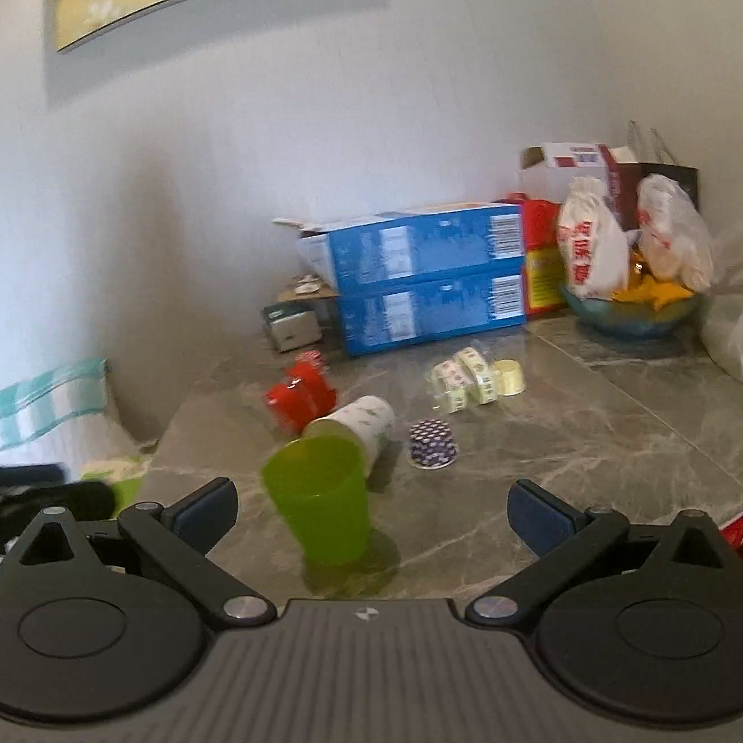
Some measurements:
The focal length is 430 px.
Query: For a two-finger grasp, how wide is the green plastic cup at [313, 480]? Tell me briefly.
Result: Around 6.2 cm, I'd say.
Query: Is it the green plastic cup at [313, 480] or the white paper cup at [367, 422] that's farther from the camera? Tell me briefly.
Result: Probably the white paper cup.
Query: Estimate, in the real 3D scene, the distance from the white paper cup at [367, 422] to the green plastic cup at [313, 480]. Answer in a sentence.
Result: My estimate is 9.1 cm.
